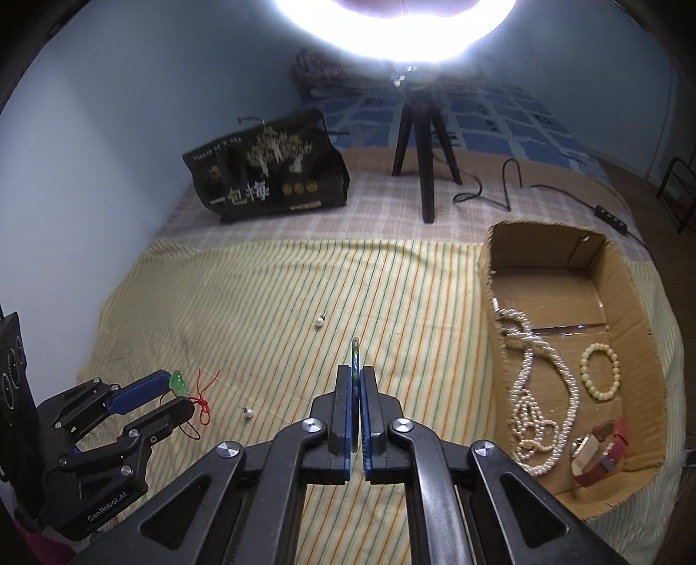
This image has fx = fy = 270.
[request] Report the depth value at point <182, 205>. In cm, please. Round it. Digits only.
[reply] 50
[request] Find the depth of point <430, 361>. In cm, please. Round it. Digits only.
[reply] 23
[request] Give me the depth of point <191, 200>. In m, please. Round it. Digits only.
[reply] 0.50
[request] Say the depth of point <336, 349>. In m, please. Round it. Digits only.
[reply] 0.26
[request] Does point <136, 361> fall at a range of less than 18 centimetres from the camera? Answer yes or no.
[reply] no
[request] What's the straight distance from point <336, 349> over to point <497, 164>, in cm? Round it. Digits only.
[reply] 43
